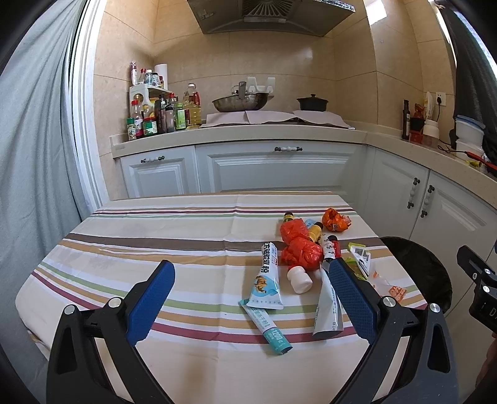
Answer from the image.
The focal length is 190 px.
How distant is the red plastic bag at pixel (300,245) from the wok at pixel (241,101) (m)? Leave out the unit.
0.832
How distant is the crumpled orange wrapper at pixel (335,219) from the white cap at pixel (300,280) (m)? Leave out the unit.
0.167
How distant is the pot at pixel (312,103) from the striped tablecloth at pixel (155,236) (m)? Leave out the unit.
1.017
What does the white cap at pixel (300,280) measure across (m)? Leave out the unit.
0.026
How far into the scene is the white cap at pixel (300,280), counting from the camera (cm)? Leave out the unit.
22.5
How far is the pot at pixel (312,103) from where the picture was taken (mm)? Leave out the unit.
916
